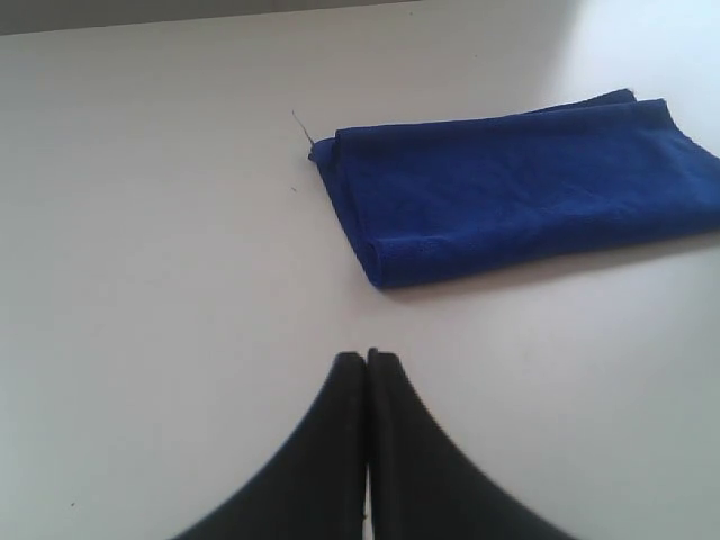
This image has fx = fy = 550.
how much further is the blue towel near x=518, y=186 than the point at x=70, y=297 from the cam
76 millimeters
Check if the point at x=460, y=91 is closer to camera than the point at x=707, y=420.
no
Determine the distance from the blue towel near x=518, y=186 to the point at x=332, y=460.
349 millimeters
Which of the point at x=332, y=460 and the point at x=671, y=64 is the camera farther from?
the point at x=671, y=64
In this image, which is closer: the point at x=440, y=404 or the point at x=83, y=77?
the point at x=440, y=404
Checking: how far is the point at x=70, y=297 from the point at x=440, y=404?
216 millimeters
